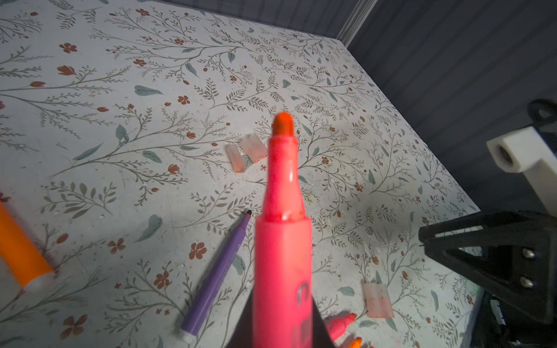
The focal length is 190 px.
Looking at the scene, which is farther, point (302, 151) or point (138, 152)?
point (302, 151)

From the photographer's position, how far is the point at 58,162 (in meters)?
0.186

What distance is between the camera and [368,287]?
0.848 feet

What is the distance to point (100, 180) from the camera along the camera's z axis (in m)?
0.193

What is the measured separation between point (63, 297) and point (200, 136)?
0.620 feet

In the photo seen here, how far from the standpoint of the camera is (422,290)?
0.977 ft

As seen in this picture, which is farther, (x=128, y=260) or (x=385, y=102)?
(x=385, y=102)

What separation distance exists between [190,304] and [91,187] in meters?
0.190

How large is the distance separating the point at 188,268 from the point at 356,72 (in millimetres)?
657

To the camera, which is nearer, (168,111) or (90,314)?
(90,314)

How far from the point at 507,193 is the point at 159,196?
0.774m

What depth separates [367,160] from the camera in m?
0.405

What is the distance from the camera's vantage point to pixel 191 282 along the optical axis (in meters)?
0.184

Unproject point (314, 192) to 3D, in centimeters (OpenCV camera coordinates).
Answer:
(5.4, 2.7, 30.2)

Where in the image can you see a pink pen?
(283, 241)

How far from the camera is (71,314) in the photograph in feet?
0.476

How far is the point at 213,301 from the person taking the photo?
184 mm

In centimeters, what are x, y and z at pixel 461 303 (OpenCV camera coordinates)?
(30.0, 19.8, 31.9)
